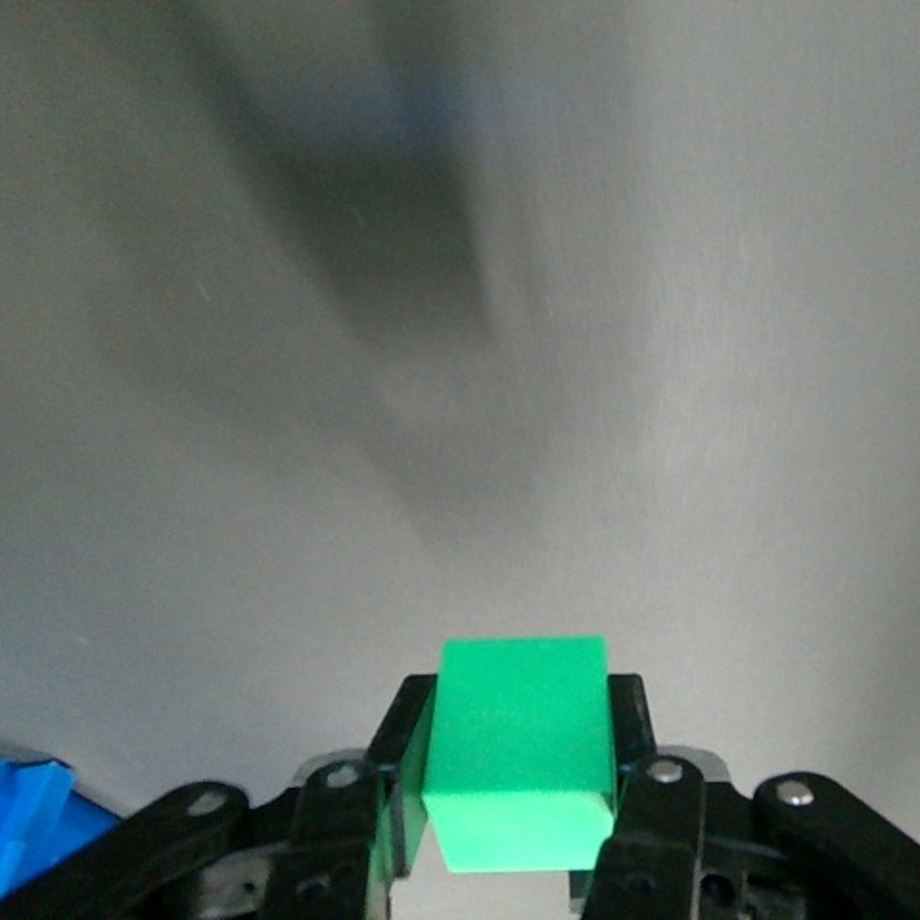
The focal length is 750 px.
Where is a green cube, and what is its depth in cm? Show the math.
Pixel: (522, 754)
Edge pixels: (518, 639), (518, 873)
Apparent size = 873 - 639 = 234 px
Real size ≈ 4.5 cm
Distance = focal length × real size / apparent size = 750 × 4.5 / 234 = 14.4 cm
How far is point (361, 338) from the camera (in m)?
0.201
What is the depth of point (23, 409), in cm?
21.2
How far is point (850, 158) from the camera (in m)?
0.172
